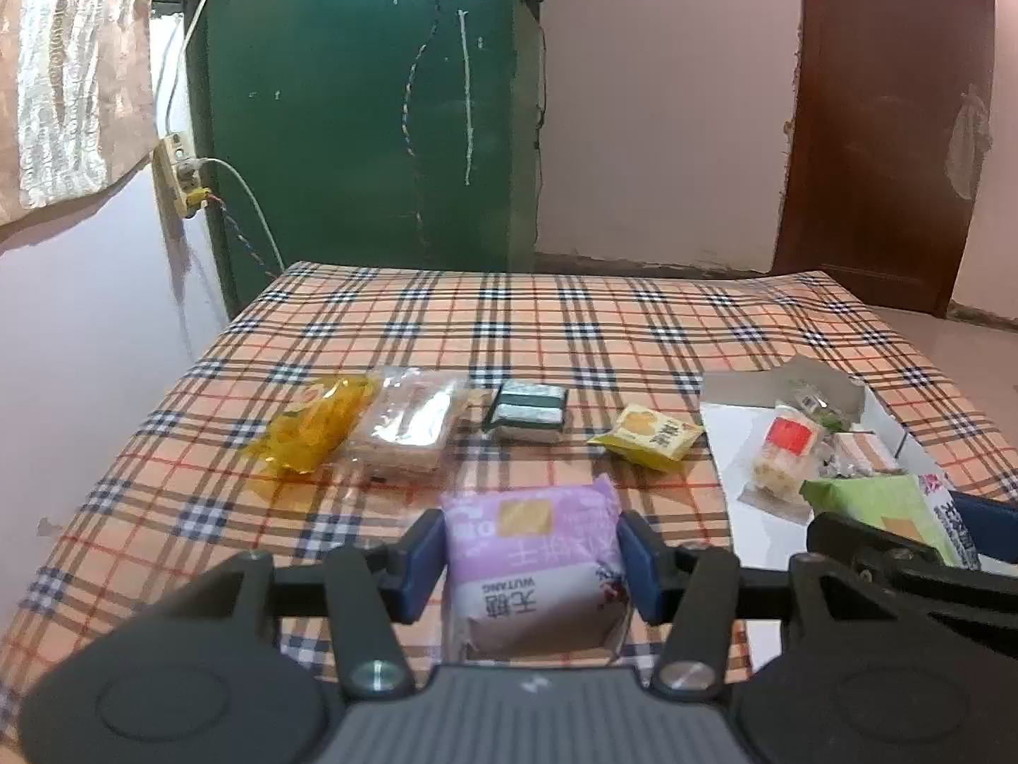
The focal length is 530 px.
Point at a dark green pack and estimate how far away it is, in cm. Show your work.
Pixel: (526, 409)
Edge pixels: (490, 406), (567, 416)
Span in the image = sqrt((567 - 490)^2 + (416 - 406)^2) = 78 px
Actual span ≈ 6.0 cm
Depth = focal length * actual span / span in the image = 530 * 6.0 / 78 = 40.8 cm
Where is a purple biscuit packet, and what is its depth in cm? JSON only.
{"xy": [530, 568], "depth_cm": 12.7}
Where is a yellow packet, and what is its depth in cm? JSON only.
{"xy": [315, 423], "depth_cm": 34.6}
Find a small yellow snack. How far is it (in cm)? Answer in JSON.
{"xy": [646, 434], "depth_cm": 38.1}
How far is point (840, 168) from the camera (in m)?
1.484
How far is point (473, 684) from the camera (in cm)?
5.8
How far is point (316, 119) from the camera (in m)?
0.760
